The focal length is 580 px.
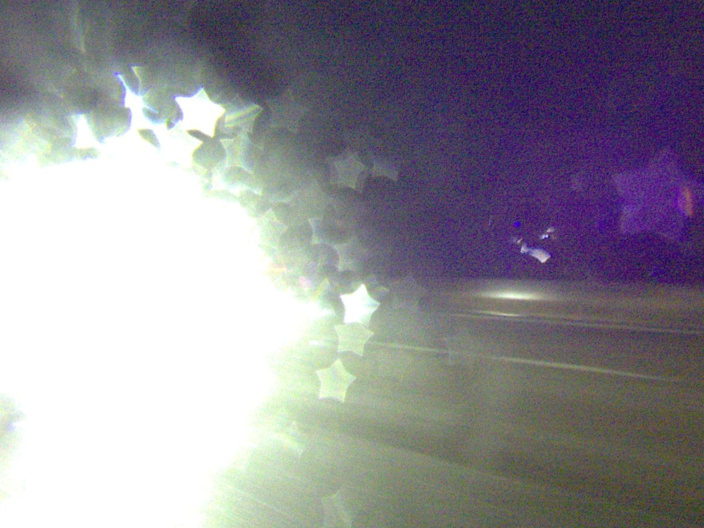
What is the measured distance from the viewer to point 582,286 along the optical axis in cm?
1189

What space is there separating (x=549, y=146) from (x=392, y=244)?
1650 cm

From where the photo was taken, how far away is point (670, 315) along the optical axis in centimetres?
1065

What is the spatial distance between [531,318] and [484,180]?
35170mm

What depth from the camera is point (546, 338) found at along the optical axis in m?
9.52

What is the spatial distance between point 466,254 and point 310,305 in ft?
105

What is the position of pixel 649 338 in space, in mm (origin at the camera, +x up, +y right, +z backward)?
(-1139, 4666, -8958)

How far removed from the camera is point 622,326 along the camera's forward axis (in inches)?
414

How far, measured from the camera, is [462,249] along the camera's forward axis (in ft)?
151

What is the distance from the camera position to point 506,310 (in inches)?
506

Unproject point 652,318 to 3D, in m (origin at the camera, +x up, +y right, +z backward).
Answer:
(-1.00, 5.71, -10.84)

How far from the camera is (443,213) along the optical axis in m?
44.7

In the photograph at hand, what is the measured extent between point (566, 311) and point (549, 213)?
1254 inches

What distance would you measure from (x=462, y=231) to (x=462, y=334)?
3659 cm

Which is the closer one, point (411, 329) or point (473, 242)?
point (411, 329)

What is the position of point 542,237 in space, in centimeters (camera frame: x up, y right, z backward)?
(183, 1391, -4191)

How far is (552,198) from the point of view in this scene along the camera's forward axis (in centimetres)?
4144

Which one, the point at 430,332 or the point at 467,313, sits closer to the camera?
the point at 430,332

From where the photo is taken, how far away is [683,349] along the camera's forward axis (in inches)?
321

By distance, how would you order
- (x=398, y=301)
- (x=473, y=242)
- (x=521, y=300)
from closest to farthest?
(x=521, y=300), (x=398, y=301), (x=473, y=242)

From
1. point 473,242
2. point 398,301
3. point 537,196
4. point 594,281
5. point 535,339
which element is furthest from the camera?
point 473,242

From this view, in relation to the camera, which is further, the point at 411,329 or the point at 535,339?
the point at 411,329

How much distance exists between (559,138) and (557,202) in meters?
4.44
